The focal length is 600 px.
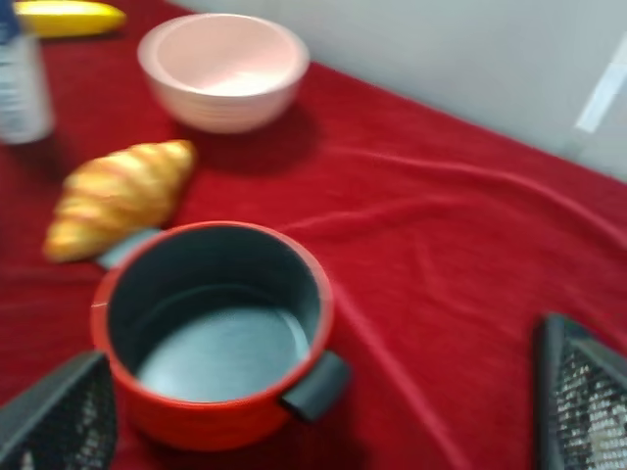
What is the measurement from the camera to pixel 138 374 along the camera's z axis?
0.409 m

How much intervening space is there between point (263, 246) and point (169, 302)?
0.283 ft

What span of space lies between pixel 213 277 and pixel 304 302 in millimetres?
82

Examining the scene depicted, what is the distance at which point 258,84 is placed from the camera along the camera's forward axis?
64.2 cm

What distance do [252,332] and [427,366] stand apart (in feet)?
0.434

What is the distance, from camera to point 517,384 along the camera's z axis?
17.37 inches

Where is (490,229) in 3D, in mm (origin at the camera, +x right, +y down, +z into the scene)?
(160, -6, 547)

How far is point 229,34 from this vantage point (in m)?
0.636

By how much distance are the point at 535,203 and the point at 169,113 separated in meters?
0.375

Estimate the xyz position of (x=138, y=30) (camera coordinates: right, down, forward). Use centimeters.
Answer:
(-21.0, -24.5, 71.6)

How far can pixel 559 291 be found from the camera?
506 mm

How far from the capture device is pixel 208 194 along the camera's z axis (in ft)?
1.770

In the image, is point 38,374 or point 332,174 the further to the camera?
point 332,174

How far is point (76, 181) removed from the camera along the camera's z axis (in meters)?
0.480

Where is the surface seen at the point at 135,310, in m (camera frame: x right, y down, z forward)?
(-0.125, 0.052, 0.418)

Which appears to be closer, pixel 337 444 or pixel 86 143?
pixel 337 444

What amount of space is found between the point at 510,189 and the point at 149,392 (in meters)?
0.403

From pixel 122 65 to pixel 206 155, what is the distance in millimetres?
179

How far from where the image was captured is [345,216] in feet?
1.767

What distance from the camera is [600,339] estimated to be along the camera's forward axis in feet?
1.565
